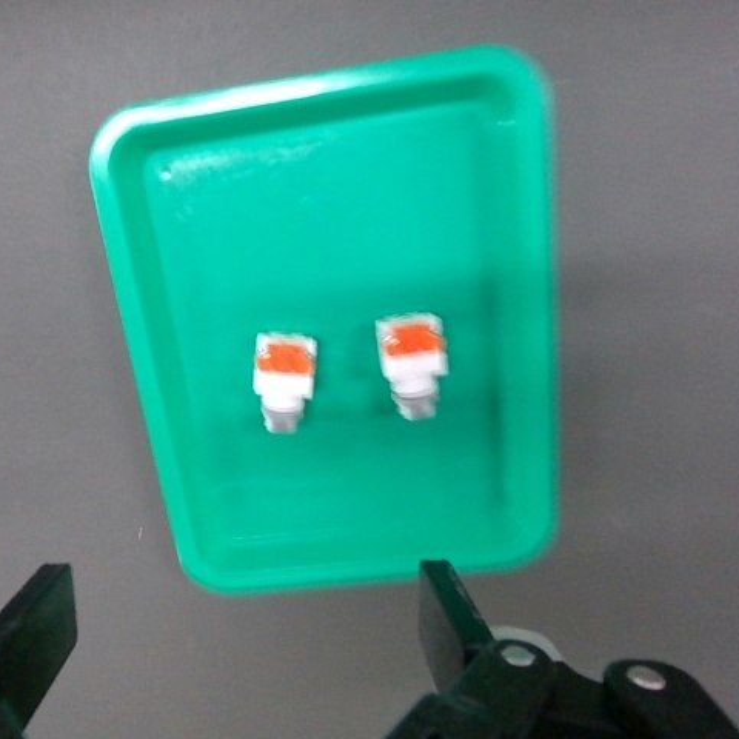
fingers to the green tray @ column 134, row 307 forward along the gripper's pointing direction:
21.8 cm
left-right and up-down from the gripper's centerline to the green tray:
left by 8.5 cm / up by 8.7 cm
